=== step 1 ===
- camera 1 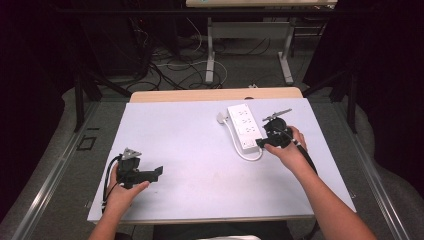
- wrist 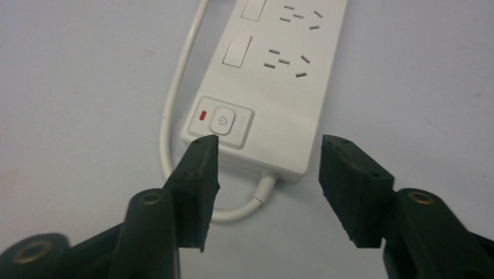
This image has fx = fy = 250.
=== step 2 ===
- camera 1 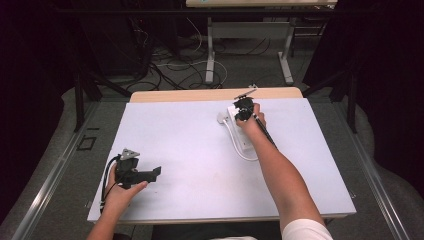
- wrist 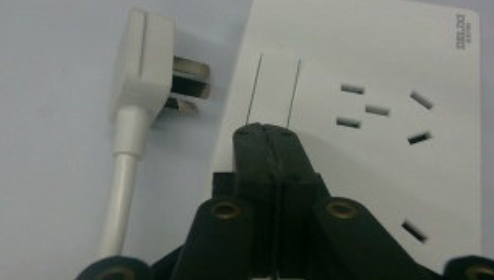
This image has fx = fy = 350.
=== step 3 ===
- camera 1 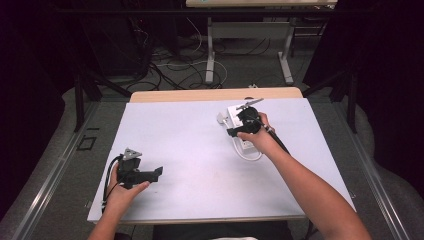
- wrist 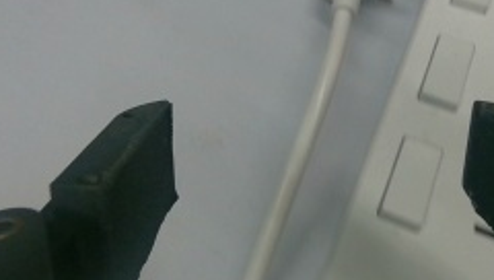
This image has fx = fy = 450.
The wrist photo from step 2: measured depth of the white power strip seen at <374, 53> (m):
0.131
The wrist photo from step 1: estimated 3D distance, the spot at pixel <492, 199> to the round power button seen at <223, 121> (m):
0.193
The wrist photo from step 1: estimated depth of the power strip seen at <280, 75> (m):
0.178
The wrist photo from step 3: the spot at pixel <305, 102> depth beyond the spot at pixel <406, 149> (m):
0.041
